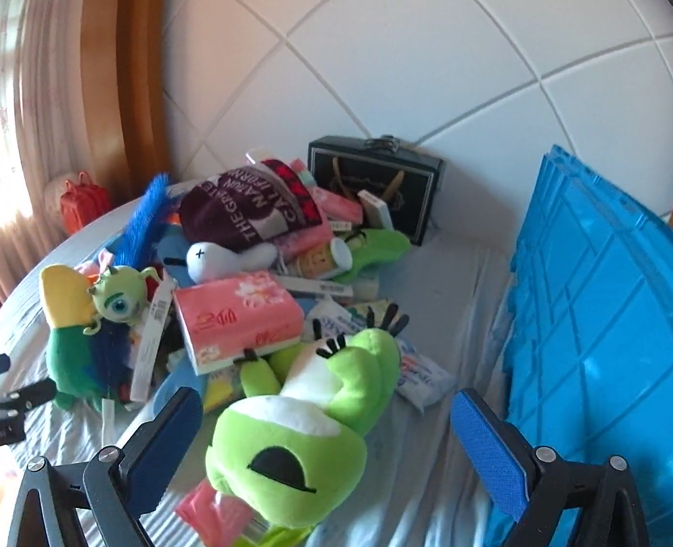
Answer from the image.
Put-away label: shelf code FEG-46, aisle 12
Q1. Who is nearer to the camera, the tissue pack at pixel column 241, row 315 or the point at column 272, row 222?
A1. The tissue pack at pixel column 241, row 315 is the nearer one.

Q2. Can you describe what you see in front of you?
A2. A mixed pile of soft toys, packages and small boxes sits on a surface with a pale, wrinkled cover. A green plush toy lies at the front of the pile, and a black case stands behind it near a white wall. A blue plastic bin is on the right, and there is a curtain on the left.

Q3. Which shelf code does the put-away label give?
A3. The label gives shelf code FEG-46.

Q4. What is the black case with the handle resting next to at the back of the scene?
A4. The white wall with diagonal lines

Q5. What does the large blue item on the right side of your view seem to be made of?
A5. It seems to be made of hard plastic.

